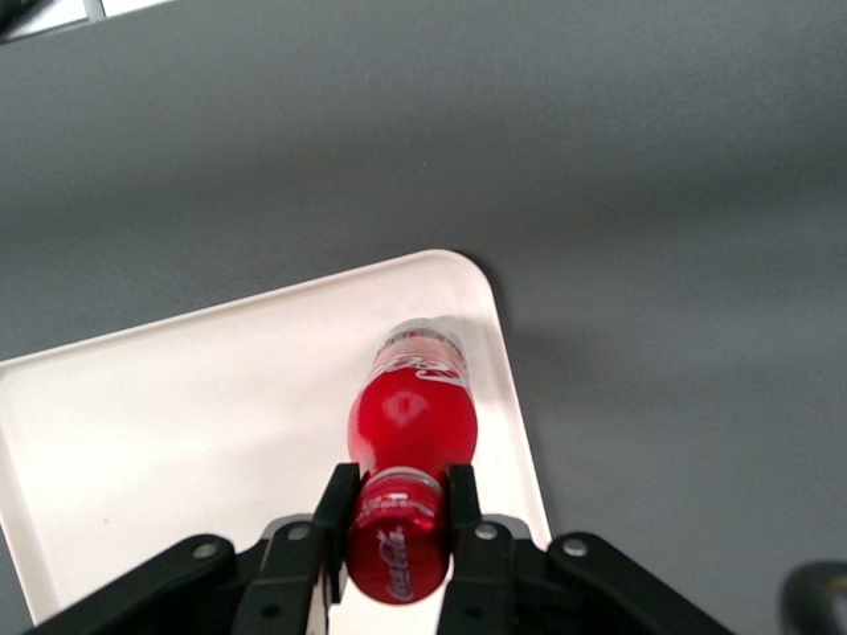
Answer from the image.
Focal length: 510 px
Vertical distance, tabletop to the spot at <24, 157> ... 0mm
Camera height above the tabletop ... 316mm
